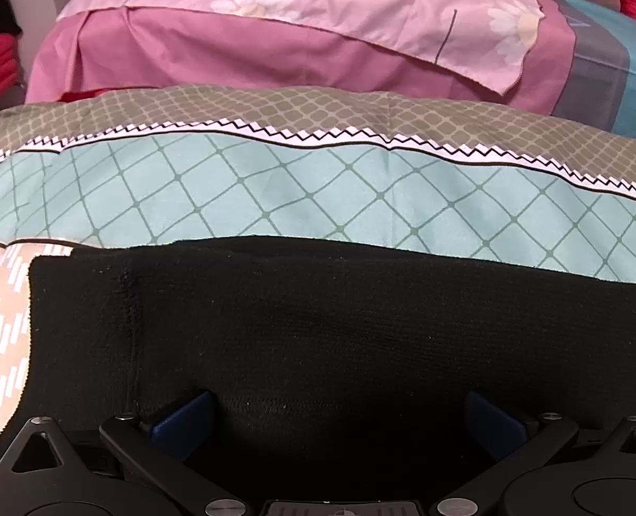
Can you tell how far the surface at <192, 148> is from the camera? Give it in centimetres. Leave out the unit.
21.2
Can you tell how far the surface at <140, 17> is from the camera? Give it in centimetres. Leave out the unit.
57.5
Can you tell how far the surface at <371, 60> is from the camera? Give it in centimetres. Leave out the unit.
59.0
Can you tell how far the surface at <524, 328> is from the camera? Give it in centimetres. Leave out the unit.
14.0
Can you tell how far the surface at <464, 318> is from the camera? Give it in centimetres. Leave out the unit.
14.2
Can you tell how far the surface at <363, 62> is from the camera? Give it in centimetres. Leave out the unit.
59.6
